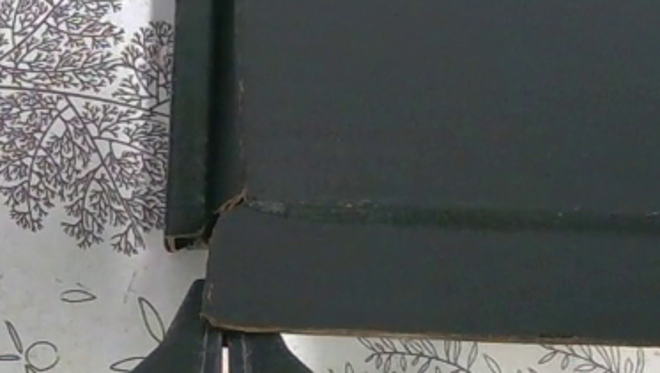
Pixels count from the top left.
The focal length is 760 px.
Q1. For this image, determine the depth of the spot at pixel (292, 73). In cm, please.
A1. 14.6

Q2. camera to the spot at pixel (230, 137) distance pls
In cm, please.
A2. 14.2

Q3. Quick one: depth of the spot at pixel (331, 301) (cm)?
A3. 11.9

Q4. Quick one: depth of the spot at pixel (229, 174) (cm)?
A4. 14.0

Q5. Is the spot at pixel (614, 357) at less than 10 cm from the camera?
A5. Nope.

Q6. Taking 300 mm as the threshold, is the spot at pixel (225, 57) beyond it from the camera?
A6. Nope.

